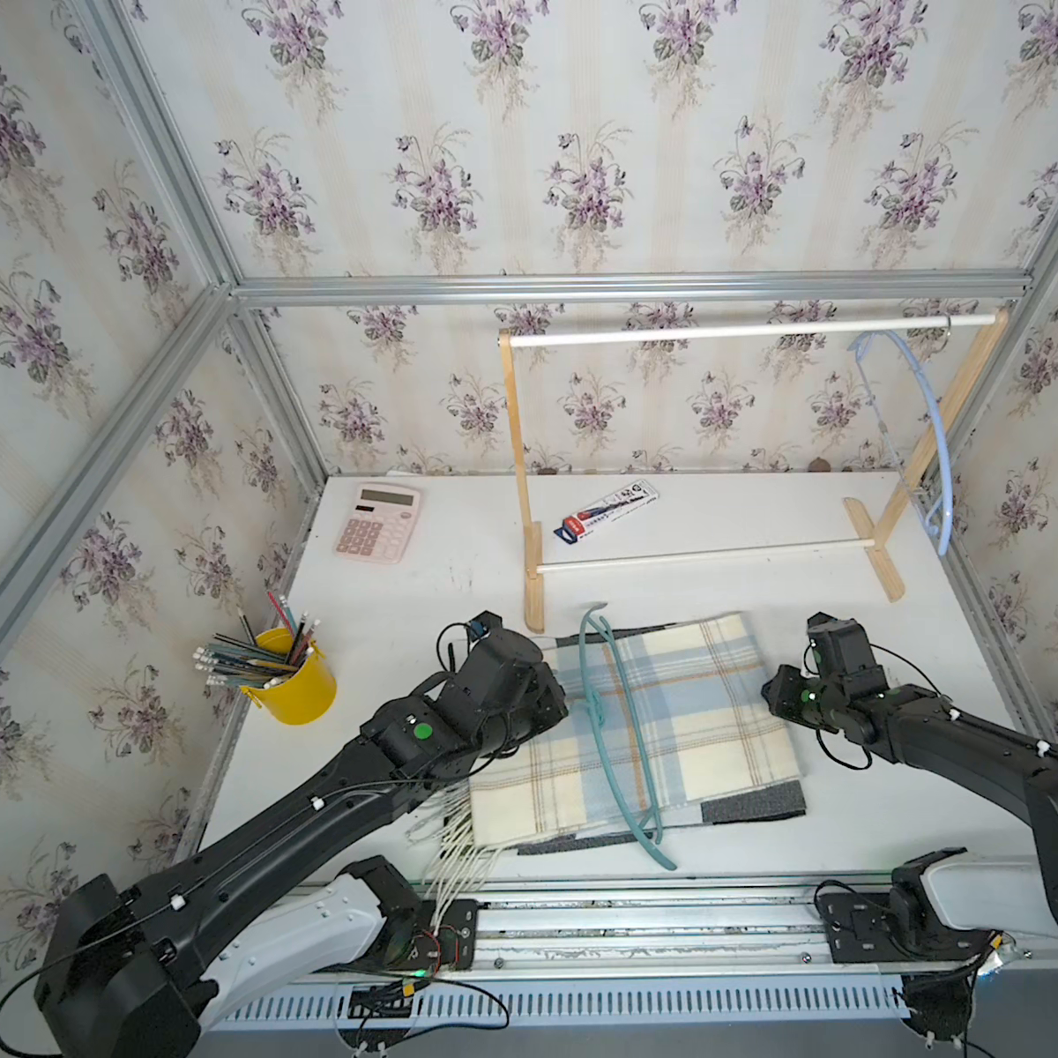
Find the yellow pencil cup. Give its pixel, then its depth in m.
(306, 697), 0.868 m
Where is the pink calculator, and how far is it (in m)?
(377, 524), 1.131 m
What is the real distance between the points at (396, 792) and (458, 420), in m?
0.794
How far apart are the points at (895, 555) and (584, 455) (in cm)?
58.4
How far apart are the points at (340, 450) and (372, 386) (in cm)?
17.6
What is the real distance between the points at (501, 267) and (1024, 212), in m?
0.752
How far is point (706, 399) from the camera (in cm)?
116.7
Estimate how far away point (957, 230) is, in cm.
93.3
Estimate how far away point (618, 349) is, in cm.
108.7
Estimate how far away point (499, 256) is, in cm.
95.8
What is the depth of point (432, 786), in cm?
53.6
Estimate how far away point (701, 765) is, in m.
0.849
